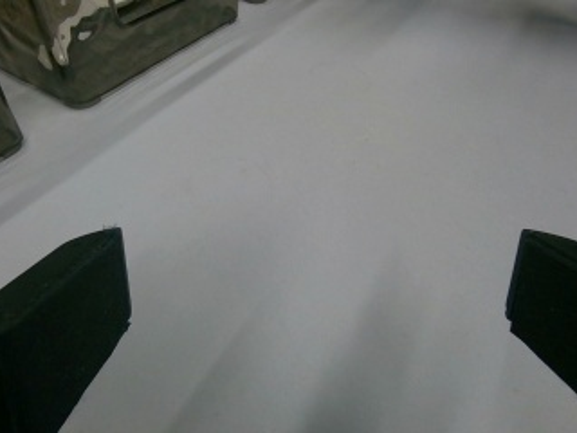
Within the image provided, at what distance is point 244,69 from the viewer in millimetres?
248

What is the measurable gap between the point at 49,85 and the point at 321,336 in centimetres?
18.4

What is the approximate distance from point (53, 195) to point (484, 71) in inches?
11.26

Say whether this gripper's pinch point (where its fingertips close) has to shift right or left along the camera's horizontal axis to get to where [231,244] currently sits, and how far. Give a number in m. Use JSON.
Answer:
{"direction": "left", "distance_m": 0.032}

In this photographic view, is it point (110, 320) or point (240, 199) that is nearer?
point (110, 320)

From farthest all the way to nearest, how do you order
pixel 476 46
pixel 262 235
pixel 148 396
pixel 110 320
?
pixel 476 46 > pixel 262 235 > pixel 148 396 > pixel 110 320

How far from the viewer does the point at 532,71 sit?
291 mm

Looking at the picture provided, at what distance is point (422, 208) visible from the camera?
0.189 meters

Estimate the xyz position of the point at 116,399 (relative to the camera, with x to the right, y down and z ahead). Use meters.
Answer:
(-0.053, 0.057, 0.120)

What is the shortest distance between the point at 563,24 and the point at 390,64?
0.206 m

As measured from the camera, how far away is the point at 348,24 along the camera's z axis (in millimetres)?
307

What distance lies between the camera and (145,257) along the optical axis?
0.153 metres

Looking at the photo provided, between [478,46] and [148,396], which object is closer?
[148,396]

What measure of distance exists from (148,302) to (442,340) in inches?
4.32

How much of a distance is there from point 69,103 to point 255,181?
0.356 ft

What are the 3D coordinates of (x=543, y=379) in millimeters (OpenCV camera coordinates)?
(92, 59, 142)

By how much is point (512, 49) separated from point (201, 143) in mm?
267

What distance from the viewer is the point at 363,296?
0.154m

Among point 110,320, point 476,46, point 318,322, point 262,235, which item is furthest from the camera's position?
point 476,46

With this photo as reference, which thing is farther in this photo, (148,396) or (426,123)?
(426,123)

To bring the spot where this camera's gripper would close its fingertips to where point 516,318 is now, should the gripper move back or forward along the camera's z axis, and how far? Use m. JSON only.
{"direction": "back", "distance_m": 0.030}

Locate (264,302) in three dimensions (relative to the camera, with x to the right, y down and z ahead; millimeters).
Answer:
(-9, 32, 147)

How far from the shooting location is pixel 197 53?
0.253 meters

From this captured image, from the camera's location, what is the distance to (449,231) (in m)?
0.182

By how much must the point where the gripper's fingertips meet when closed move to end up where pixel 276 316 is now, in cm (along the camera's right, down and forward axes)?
(-1.2, 2.9, 3.1)

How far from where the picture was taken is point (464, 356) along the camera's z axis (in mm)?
144

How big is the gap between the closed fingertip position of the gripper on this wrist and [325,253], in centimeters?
5.3
